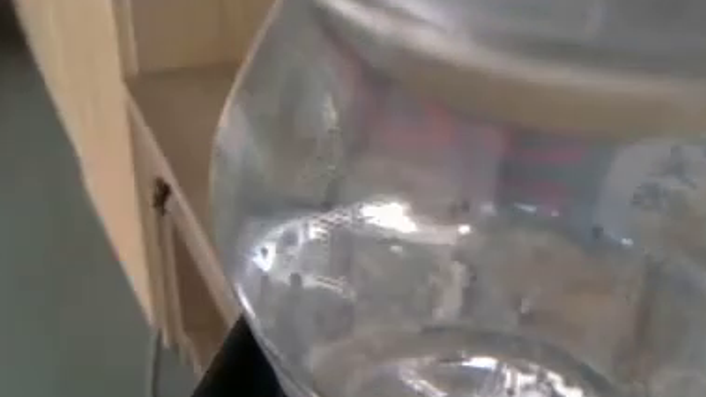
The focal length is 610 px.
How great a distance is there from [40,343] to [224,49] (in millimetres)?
795

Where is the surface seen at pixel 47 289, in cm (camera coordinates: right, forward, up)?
(-67.0, 140.9, -20.6)

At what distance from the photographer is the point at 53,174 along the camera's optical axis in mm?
1656

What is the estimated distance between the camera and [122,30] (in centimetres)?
84.5

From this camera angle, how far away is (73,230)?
1.532 metres

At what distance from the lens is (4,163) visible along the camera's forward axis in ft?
5.451

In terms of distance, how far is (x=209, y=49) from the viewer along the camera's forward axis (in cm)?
92.2

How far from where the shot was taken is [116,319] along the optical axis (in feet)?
4.505

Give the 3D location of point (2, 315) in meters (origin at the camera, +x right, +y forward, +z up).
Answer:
(-0.736, 1.353, -0.252)

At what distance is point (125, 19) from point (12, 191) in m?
0.961

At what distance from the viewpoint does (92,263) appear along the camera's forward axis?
4.820 feet

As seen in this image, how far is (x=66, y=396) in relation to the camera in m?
1.240

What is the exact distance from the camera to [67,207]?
158.2 centimetres

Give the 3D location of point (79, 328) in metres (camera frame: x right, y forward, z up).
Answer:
(-0.582, 1.349, -0.282)
